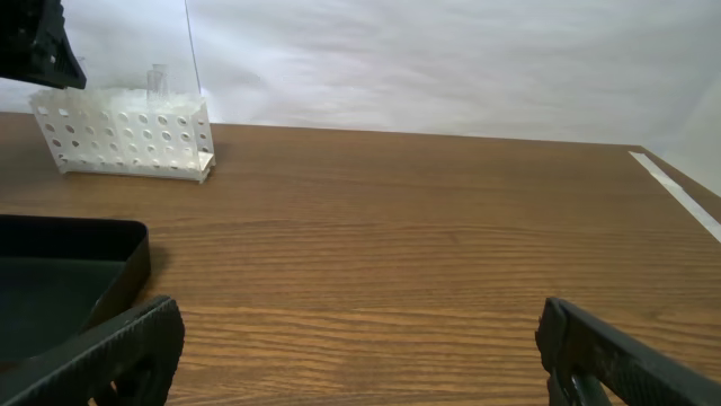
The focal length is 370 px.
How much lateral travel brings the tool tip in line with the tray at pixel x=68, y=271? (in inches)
10.3 to the left
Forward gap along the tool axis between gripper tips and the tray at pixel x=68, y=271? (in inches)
7.1
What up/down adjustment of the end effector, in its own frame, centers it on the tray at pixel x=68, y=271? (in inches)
5.1 down
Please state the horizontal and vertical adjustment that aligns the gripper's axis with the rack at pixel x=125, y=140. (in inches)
11.0 to the left, 2.4 down
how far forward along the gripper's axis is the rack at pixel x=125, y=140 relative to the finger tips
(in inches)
13.2
